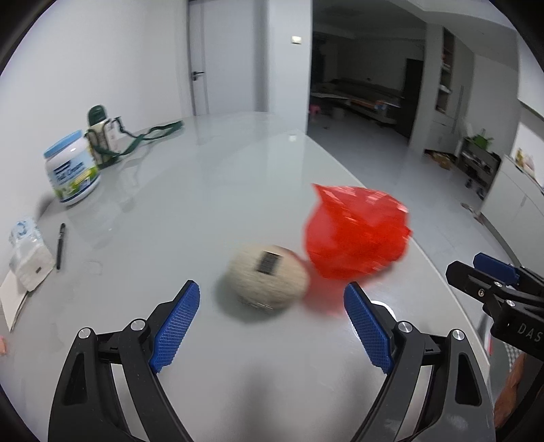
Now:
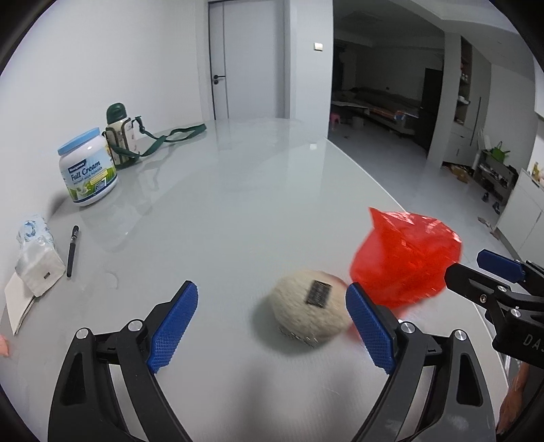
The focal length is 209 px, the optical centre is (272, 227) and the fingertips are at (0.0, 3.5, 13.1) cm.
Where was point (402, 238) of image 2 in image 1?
[346, 210]
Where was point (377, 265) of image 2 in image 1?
[326, 236]
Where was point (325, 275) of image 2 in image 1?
[278, 248]
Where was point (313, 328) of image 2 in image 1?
[263, 293]
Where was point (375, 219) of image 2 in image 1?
[321, 194]
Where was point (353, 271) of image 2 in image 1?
[304, 244]
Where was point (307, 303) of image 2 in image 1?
[256, 270]
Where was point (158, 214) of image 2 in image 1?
[139, 208]
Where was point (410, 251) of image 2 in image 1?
[355, 222]
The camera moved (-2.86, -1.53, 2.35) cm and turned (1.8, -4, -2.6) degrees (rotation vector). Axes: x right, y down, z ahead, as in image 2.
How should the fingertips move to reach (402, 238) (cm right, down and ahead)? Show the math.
In image 1: (346, 210)
Lens distortion: too large to triangulate
Depth ≈ 14.5 cm
Right of the camera ≈ 10.5 cm
Down from the camera ≈ 0.9 cm
From the fingertips = (right, down, depth) - fingertips = (10.5, 0.9, 14.5) - (0.0, 3.5, 13.1) = (10.5, -2.6, 1.4) cm
Would closing now pinch that exact spot? no
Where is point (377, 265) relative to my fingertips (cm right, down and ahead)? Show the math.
In image 1: (326, 236)
Lens distortion: too large to triangulate
Depth ≈ 15.7 cm
Right of the camera ≈ 8.8 cm
Down from the camera ≈ 3.1 cm
From the fingertips = (right, down, depth) - fingertips = (8.8, 3.1, 15.7) - (0.0, 3.5, 13.1) = (8.8, -0.4, 2.6) cm
Would closing now pinch that exact spot? no
